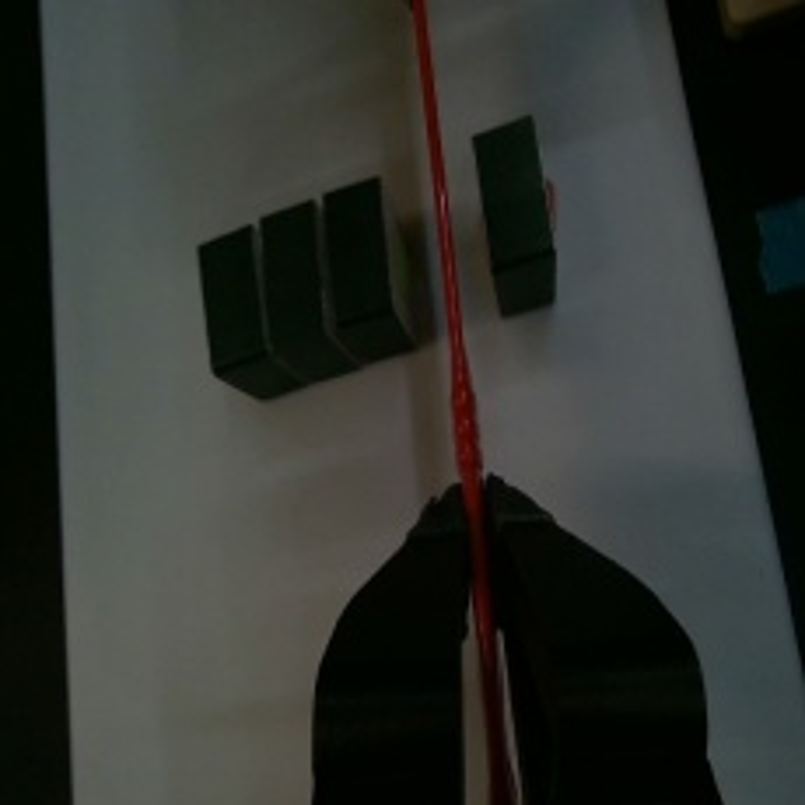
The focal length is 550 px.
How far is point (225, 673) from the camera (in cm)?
21.5
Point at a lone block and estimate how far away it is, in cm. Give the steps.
Position in the image: (512, 218)
Edges: (488, 221), (547, 212)
Size in pixels = √((547 - 488)² + (221 - 212)²) = 60 px
True size ≈ 1.8 cm
Depth = focal length × true size / size in pixels = 550 × 1.8 / 60 = 16.5 cm
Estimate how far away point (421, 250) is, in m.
0.217
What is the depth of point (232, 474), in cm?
22.3
